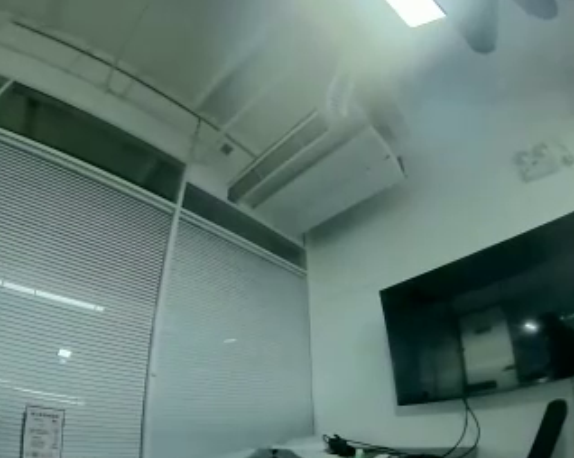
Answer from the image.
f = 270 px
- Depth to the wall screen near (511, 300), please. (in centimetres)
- 111.8 centimetres.
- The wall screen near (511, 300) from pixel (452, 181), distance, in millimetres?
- 1182 millimetres.
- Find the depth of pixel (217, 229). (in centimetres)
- 191.5 centimetres.
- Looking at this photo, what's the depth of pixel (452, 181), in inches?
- 80.8 inches.
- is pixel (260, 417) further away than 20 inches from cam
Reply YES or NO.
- YES.
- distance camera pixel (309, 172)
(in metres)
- 2.070 metres.
